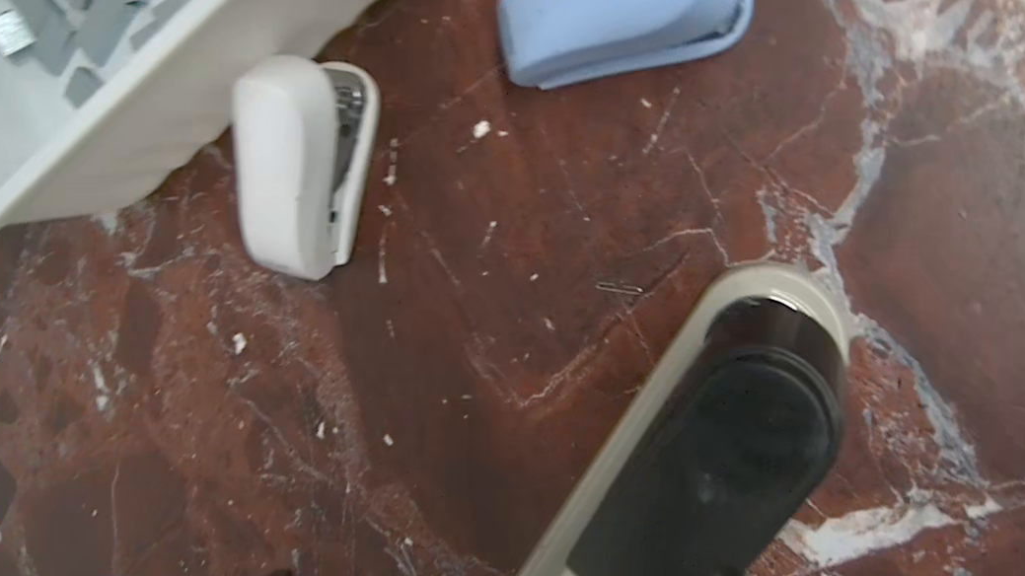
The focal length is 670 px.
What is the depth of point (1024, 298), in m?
0.15
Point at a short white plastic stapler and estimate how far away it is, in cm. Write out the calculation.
Location: (294, 166)
Edge pixels: (282, 272), (312, 61)
Size in the image = √((312 − 282)² + (272 − 61)²) = 213 px
Real size ≈ 5.7 cm
Distance = focal length × real size / size in the image = 670 × 5.7 / 213 = 17.9 cm
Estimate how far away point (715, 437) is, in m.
0.12
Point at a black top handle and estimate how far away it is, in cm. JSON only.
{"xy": [689, 457], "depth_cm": 12.4}
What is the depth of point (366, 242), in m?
0.21
